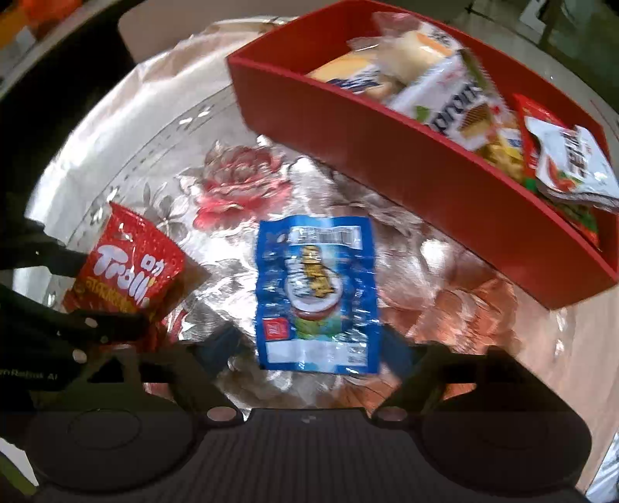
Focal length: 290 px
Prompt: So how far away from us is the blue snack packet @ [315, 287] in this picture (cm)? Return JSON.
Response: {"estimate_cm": 15.1}

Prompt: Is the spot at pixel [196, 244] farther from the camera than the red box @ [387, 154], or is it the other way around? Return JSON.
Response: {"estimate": "spot at pixel [196, 244]"}

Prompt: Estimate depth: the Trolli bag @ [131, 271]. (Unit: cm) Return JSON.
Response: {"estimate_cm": 15.3}

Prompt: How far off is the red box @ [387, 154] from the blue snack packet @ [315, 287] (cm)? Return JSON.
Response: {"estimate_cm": 8.2}

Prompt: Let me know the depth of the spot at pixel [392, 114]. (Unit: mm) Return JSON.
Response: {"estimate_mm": 123}

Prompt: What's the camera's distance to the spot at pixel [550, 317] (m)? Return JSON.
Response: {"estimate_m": 0.152}

